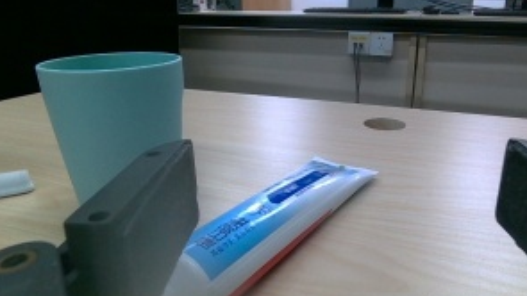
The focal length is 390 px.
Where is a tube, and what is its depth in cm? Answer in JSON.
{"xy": [243, 241], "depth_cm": 18.2}
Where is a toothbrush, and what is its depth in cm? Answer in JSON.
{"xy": [8, 184], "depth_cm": 28.9}
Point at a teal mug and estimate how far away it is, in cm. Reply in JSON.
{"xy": [113, 93], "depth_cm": 22.0}
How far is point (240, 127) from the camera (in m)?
0.445
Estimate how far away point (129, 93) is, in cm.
22.4
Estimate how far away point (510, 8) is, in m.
1.620
